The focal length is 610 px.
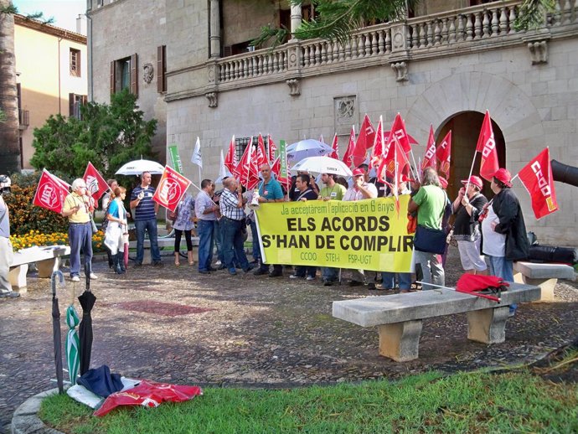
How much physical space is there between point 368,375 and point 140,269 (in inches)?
349

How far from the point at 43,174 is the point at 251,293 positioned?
5002 mm

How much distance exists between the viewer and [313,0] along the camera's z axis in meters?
5.12

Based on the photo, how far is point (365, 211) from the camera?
33.0 feet

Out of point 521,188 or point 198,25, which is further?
point 198,25

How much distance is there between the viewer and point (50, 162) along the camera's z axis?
26.4m

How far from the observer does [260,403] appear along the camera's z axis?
4.43m

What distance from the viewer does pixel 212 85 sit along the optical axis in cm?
2277

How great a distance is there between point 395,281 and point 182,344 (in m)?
4.56

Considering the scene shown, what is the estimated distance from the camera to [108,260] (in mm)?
13617

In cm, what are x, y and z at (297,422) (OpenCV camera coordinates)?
(6, 136, 405)

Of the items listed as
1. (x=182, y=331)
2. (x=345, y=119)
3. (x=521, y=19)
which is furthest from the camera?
(x=345, y=119)

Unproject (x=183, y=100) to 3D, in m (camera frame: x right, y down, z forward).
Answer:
(-4.19, -4.59, 24.23)

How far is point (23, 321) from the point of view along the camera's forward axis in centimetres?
817

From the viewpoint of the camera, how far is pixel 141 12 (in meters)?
29.5

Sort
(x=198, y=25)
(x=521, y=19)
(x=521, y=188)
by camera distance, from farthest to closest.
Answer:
(x=198, y=25)
(x=521, y=188)
(x=521, y=19)

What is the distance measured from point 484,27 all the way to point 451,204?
8.77 meters

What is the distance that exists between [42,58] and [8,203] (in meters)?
30.4

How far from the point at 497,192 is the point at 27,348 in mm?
5923

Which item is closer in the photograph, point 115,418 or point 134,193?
point 115,418

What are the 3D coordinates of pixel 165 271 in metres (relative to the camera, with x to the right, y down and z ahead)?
(-2.63, 1.17, 13.03)

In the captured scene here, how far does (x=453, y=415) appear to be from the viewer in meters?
3.93

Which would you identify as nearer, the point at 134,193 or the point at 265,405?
the point at 265,405
